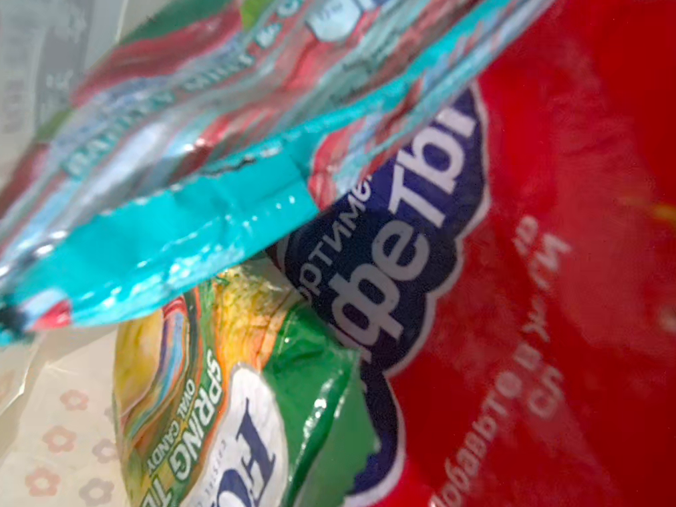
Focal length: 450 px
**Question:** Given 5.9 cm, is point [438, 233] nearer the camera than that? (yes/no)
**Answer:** no

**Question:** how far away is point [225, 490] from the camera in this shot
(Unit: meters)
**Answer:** Roughly 0.100 m from the viewpoint.

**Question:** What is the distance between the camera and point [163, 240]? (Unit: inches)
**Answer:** 3.3 in from the camera.

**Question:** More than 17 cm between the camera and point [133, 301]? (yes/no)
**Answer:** no

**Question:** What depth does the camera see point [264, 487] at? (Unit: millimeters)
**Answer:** Maybe 92 mm.

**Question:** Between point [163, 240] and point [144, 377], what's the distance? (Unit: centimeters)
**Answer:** Approximately 6.7 cm.

